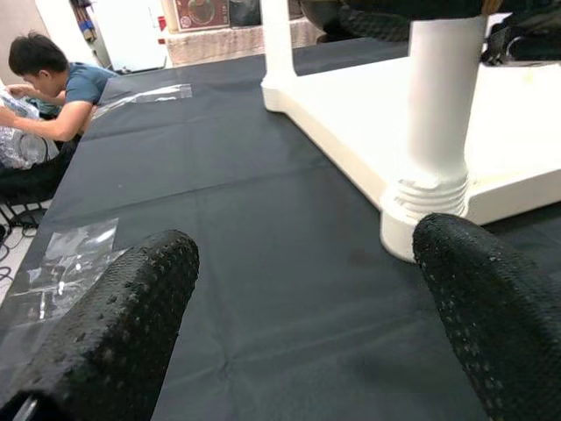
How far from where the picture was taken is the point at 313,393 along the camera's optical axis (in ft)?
0.561

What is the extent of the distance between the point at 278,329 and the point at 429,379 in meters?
0.081

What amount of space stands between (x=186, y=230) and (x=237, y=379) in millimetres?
139

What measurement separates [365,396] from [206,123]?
40.0 cm

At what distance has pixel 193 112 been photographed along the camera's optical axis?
20.39 inches

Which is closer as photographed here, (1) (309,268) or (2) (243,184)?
(1) (309,268)

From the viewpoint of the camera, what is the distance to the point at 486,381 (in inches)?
2.82

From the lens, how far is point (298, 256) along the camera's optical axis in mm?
250

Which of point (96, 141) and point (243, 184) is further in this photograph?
point (96, 141)

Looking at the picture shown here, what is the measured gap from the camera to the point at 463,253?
79mm

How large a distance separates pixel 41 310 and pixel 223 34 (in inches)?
44.98

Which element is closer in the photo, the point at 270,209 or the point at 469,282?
the point at 469,282

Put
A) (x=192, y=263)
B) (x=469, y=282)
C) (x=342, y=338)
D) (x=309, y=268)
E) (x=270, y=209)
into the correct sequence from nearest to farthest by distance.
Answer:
(x=469, y=282)
(x=192, y=263)
(x=342, y=338)
(x=309, y=268)
(x=270, y=209)

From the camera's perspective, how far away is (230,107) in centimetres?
52.3

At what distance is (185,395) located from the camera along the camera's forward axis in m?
0.175

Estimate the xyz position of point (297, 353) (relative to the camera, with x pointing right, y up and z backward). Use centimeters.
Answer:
(0.7, -7.7, -18.9)

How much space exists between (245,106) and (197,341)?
1.287 ft

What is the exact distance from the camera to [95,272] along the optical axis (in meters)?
0.256

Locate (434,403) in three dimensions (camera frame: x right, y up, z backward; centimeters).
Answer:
(6.8, -9.0, -16.3)

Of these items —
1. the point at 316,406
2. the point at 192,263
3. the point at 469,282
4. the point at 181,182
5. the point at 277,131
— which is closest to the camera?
the point at 469,282

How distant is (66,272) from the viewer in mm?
259

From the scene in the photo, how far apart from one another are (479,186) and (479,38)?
10.4 cm

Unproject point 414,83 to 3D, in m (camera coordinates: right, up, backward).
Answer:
(0.069, 0.067, -0.190)
